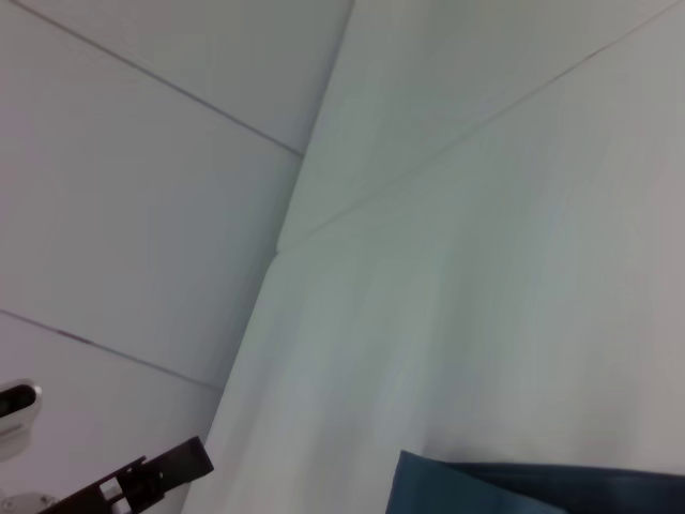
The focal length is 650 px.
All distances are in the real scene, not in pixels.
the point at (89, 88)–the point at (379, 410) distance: 66.0 cm.
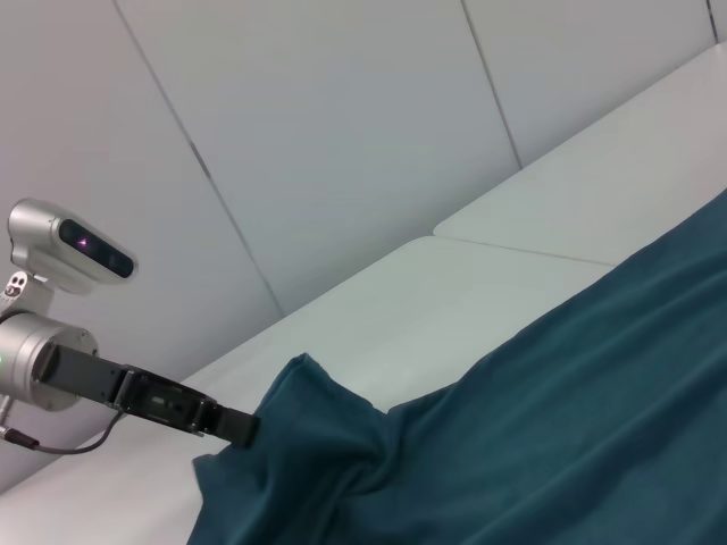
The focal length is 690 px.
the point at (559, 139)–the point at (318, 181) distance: 35.3 cm.
